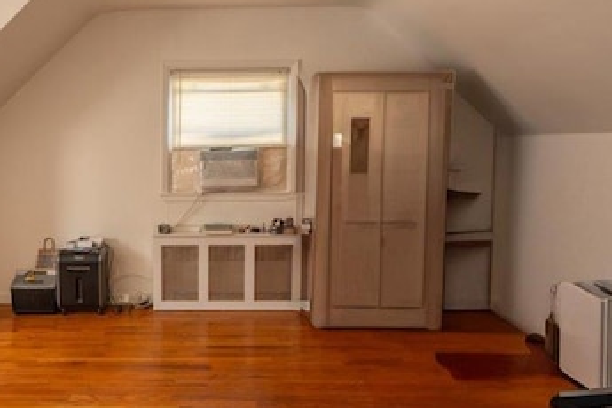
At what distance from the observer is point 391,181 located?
366cm

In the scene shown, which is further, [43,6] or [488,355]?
[488,355]

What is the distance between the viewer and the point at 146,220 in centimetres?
381

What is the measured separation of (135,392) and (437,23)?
10.4ft

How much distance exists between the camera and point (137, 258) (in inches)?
151

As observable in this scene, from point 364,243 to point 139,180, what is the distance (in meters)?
1.93

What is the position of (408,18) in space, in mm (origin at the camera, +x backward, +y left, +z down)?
(-3665, -749, -1445)

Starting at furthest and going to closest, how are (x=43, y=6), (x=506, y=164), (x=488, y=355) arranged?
(x=506, y=164) → (x=488, y=355) → (x=43, y=6)

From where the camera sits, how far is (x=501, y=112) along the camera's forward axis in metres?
3.99

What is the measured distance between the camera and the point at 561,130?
11.6ft

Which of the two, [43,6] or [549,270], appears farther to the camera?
[549,270]

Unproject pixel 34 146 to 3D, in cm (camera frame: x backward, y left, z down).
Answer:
(-354, 237, -50)

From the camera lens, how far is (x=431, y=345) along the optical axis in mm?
3546

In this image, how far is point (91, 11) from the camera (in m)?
3.37

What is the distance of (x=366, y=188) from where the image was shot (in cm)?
364

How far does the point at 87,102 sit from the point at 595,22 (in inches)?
134

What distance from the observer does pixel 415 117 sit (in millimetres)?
3613

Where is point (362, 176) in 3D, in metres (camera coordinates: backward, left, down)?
(-3.62, -0.39, -0.22)

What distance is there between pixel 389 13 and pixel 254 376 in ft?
9.63

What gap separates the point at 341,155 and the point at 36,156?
102 inches

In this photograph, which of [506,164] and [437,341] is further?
[506,164]

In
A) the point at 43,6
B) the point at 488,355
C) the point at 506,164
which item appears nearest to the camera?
the point at 43,6

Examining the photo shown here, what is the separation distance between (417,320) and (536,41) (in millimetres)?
2078
